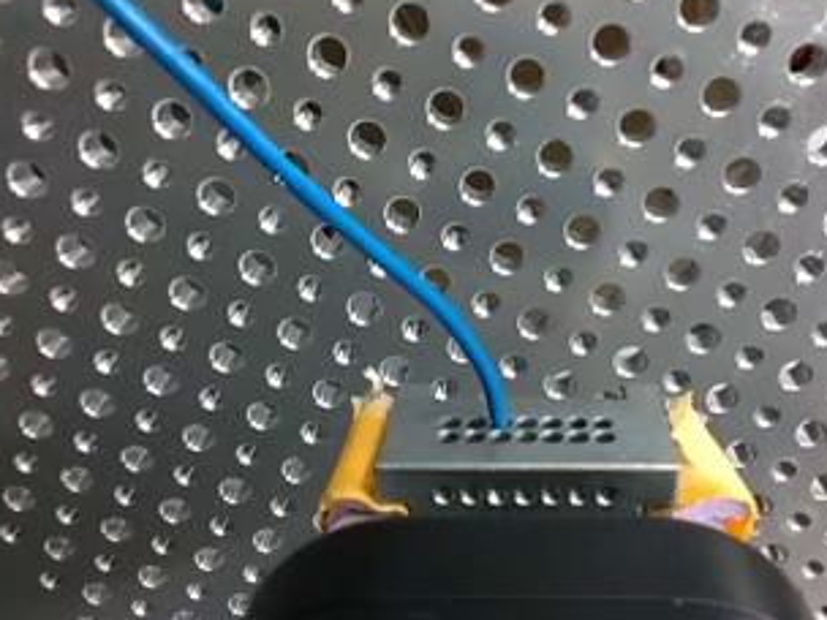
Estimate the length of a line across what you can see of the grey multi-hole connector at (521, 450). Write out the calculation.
True span: about 3.9 cm
Edge pixels: (384, 450), (673, 450)
Span in pixels = 673 - 384 = 289 px
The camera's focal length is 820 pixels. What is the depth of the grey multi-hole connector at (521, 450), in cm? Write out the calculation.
Distance = focal length * true span / span in pixels = 820 * 3.9 / 289 = 11.1 cm
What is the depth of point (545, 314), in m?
0.218
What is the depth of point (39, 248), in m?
0.206
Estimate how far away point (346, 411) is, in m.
0.228
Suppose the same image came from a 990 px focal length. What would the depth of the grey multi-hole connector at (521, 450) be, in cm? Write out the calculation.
Distance = focal length * true span / span in pixels = 990 * 3.9 / 289 = 13.4 cm
